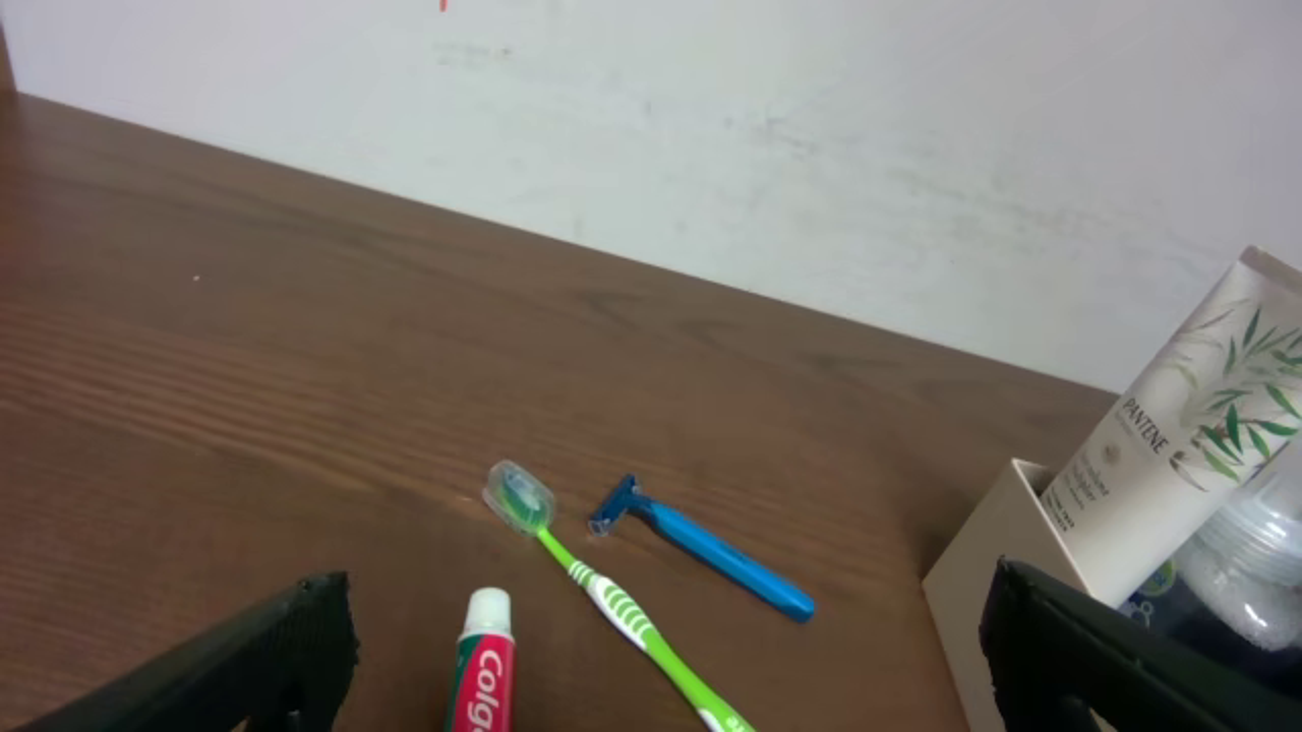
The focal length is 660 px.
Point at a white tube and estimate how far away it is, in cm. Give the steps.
Position in the image: (1205, 417)
Edge pixels: (1136, 382), (1248, 477)
Size in pixels = sqrt((1248 - 1136)^2 + (477 - 382)^2) = 147 px
Real size: about 5.3 cm
Distance from the camera = focal length * real size / size in pixels = 660 * 5.3 / 147 = 23.8 cm
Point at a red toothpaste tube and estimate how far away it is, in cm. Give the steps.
Position in the image: (485, 643)
Edge pixels: (459, 658), (513, 662)
Size in pixels = sqrt((513 - 459)^2 + (662 - 658)^2) = 54 px
Real size: about 1.9 cm
Distance from the camera = focal length * real size / size in pixels = 660 * 1.9 / 54 = 23.2 cm
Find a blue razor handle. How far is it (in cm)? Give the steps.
Position in the image: (702, 545)
Edge pixels: (638, 503), (811, 613)
Size in pixels = sqrt((811 - 638)^2 + (613 - 503)^2) = 205 px
Real size: about 9.8 cm
Distance from the camera = focal length * real size / size in pixels = 660 * 9.8 / 205 = 31.6 cm
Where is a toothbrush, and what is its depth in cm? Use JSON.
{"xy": [517, 497], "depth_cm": 31.5}
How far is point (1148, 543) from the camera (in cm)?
25.5
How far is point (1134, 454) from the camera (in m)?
0.26
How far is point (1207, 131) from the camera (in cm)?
53.3
